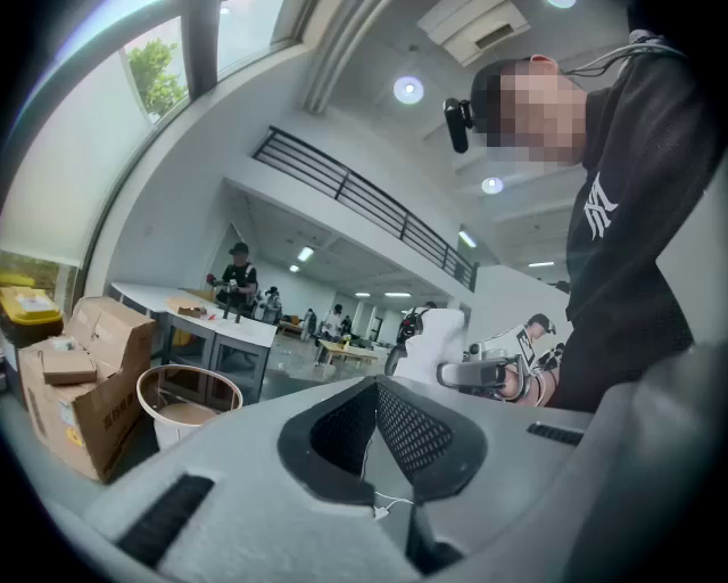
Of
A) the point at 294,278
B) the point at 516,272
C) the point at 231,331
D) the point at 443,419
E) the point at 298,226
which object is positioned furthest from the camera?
the point at 294,278

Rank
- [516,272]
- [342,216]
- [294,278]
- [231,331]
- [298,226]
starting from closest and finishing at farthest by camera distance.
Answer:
[231,331] → [342,216] → [298,226] → [516,272] → [294,278]

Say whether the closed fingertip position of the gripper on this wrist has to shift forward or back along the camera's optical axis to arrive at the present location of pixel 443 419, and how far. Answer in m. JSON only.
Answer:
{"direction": "back", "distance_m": 0.045}

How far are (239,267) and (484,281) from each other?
6.11 m

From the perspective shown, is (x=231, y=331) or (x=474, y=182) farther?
(x=474, y=182)

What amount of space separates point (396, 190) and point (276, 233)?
3.12 metres

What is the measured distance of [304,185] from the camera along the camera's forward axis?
2.31 m

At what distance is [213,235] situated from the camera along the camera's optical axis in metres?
2.18

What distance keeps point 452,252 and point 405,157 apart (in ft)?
9.13

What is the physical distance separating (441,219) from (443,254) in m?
0.99

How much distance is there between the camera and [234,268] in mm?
1896

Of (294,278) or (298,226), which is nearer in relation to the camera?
(298,226)

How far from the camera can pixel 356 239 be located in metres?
2.83

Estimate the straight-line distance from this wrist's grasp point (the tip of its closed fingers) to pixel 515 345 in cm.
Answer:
23.5

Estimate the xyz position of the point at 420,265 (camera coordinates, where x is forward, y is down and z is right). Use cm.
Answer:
(362.0, -57.1, 111.3)

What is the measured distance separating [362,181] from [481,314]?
4.67 meters

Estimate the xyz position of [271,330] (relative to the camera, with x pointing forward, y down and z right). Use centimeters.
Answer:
(147.5, 36.7, -92.7)

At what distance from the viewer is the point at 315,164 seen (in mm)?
2571

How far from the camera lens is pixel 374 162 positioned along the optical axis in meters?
3.16

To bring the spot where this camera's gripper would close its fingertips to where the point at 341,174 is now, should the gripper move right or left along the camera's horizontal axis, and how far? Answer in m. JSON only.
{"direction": "left", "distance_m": 0.517}

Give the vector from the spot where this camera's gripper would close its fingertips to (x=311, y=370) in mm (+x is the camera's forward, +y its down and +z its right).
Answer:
(3180, 1587, -1218)

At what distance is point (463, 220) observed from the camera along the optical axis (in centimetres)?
460.5

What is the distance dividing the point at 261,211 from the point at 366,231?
91.35 inches

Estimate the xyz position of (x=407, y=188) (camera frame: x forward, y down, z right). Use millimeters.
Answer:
(3610, -2433, 904)

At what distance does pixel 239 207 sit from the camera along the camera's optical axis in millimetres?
2754

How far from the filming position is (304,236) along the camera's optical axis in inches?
147.16

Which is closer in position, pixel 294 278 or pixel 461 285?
pixel 461 285
